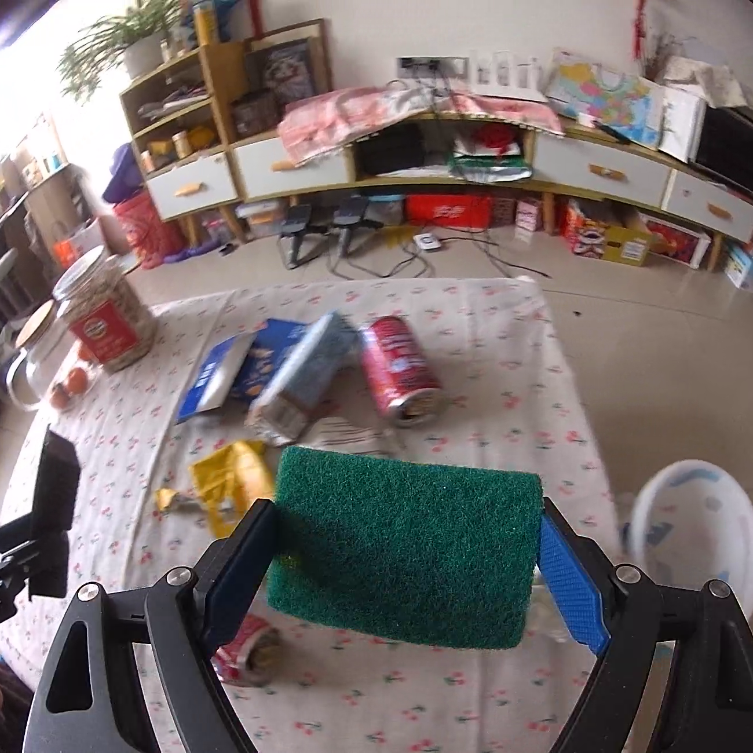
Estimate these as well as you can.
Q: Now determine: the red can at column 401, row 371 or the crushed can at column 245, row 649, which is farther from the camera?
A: The red can.
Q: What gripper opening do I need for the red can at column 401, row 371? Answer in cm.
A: 5.0 centimetres.
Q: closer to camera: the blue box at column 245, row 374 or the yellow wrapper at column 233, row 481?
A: The yellow wrapper.
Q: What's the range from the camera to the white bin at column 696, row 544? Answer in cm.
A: 29.7 centimetres.
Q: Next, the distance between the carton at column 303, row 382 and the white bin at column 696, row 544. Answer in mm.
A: 465 millimetres.
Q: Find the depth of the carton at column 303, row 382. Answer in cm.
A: 26.7 centimetres.
